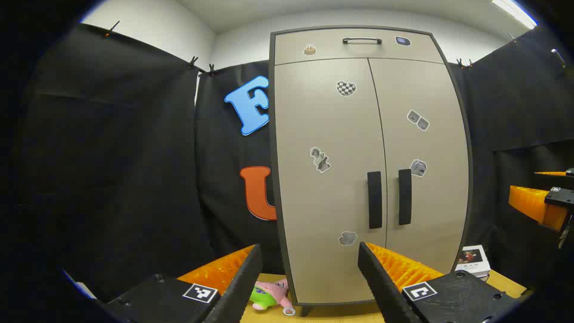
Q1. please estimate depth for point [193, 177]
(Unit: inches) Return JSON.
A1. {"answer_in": 36.9}

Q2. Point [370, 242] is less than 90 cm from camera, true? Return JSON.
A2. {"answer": true}

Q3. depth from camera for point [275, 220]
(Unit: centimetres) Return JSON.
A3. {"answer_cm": 93.1}

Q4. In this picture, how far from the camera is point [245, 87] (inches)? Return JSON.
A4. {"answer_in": 39.2}

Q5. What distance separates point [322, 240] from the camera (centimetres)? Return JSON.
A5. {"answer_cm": 42.0}

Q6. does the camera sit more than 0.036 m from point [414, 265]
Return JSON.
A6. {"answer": true}

